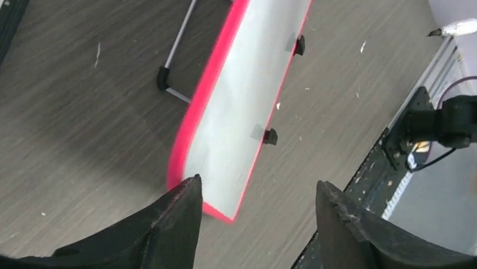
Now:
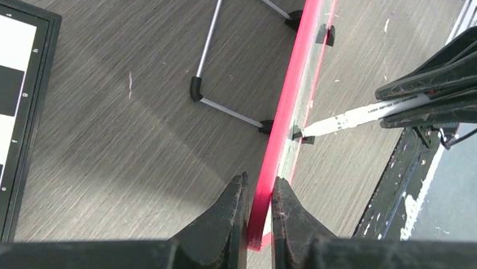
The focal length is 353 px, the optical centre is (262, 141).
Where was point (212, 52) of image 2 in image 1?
[183, 40]
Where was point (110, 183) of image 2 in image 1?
[62, 143]
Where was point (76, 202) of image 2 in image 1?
[25, 154]
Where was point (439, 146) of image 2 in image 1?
[408, 171]
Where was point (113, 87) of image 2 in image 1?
[80, 53]
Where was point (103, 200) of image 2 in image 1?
[52, 158]
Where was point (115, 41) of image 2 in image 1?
[89, 12]
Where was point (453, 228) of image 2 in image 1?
hidden
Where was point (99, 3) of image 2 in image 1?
out of view
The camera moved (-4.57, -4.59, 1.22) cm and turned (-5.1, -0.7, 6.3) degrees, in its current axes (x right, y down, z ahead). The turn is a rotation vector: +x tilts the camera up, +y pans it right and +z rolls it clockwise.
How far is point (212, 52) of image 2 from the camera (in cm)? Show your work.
In image 1: (183, 40)
Lens distortion: small
Without the rotation = (183, 40) rotated by (5.1, 0.7, -6.3) degrees = (173, 15)
Disparity in x = 173 − 212 = -39 px
Pixels from centre = 173 − 262 = -89 px
Depth = (focal length × move right − pixels from centre × move ahead) ÷ disparity = (353 × (-4.57) − (-89) × 1.22) ÷ (-39) = (-1613.21 − (-108.58)) ÷ (-39) = -1504.63 ÷ (-39) = 38.6 cm
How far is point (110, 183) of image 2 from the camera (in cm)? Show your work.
In image 1: (62, 143)
Lens distortion: small
Without the rotation = (62, 143) rotated by (5.1, 0.7, -6.3) degrees = (67, 133)
Disparity in y = 133 − 183 = -50 px
Pixels from centre = 133 − 141 = -8 px
Depth = (focal length × move down − pixels from centre × move ahead) ÷ disparity = (353 × (-4.59) − (-8) × 1.22) ÷ (-50) = (-1620.27 − (-9.76)) ÷ (-50) = -1610.51 ÷ (-50) = 32.2 cm
